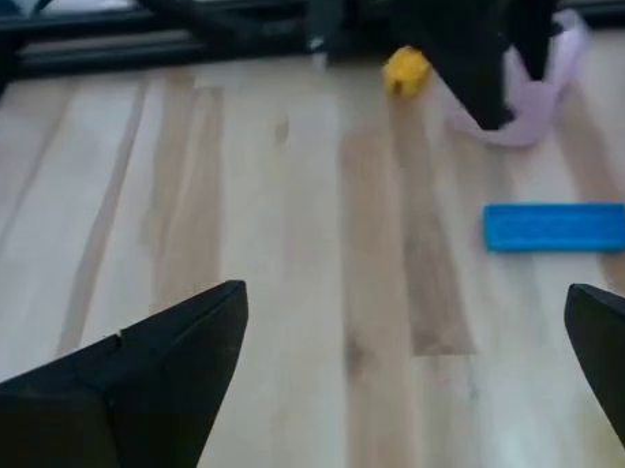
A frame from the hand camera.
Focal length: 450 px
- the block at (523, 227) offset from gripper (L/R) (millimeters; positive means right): 95
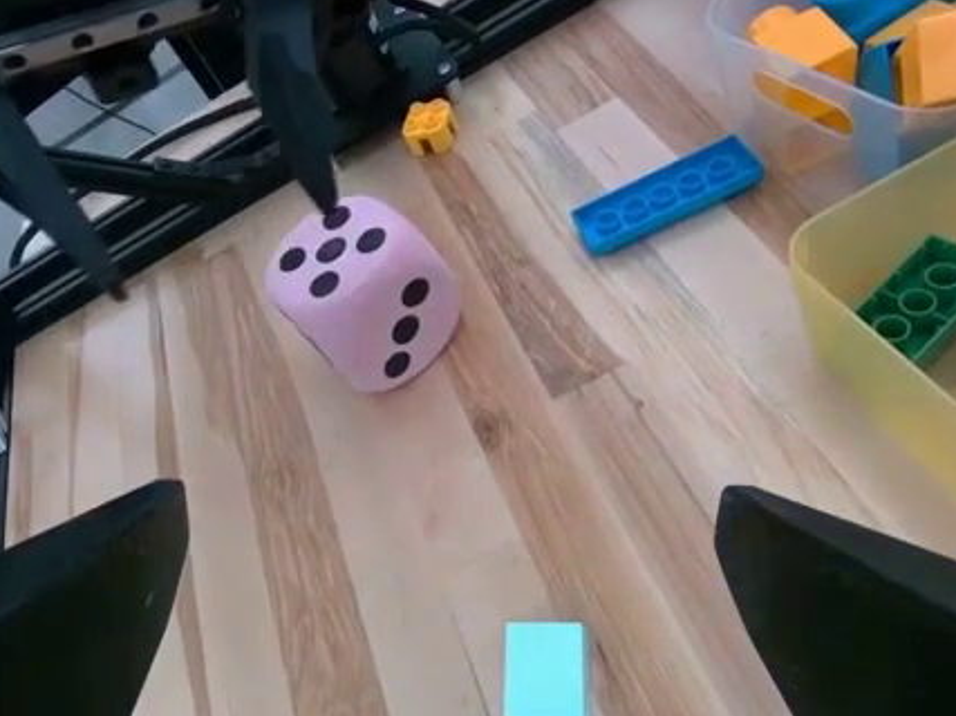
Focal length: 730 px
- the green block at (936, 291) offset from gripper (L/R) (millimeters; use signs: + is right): 217
